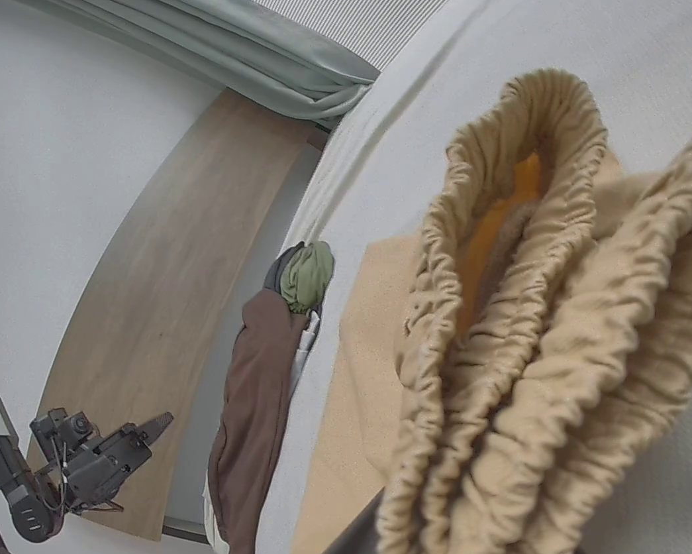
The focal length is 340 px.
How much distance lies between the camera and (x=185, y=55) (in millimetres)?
1174

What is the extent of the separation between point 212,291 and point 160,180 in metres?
0.414

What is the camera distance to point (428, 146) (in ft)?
1.128

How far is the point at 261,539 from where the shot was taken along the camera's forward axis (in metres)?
0.347

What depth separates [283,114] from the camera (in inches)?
53.36

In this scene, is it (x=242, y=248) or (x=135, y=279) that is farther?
(x=242, y=248)

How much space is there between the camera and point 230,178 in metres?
1.182

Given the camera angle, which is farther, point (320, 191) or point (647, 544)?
point (320, 191)

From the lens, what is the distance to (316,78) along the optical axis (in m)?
1.204

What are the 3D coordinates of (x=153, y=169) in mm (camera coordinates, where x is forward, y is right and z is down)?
(1113, -653, -353)

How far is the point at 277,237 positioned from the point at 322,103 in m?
0.521

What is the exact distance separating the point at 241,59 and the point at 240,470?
50.56 inches

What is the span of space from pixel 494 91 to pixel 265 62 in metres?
1.161

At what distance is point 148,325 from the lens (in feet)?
3.039

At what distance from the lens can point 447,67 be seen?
1.423 ft

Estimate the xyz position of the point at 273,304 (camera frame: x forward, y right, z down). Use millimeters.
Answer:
(541, -112, 41)

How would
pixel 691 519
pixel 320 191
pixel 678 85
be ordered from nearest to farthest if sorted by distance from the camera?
pixel 691 519 → pixel 678 85 → pixel 320 191

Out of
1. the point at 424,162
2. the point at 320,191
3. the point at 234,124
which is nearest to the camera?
the point at 424,162

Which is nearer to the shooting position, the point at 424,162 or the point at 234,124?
the point at 424,162

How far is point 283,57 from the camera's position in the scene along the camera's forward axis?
45.74 inches

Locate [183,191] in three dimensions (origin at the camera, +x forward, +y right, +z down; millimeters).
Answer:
(1105, -534, -271)

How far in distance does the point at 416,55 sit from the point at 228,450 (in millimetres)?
860

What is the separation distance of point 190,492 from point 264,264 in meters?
0.690
